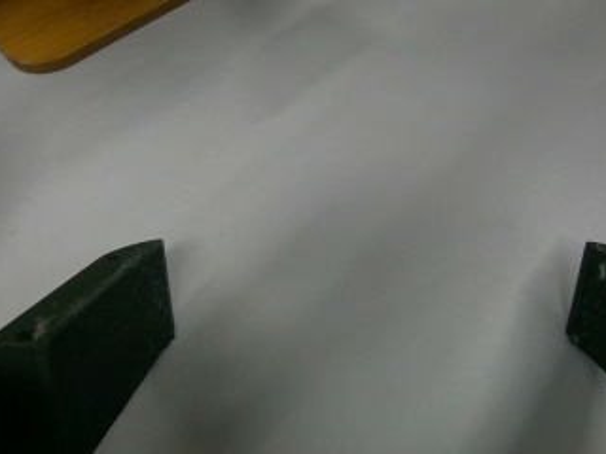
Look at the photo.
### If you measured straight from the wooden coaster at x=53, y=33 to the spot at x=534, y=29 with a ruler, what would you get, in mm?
167 millimetres.

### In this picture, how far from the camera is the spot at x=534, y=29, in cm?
14.0 centimetres.

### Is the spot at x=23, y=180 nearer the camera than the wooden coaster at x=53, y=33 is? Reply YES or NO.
YES.

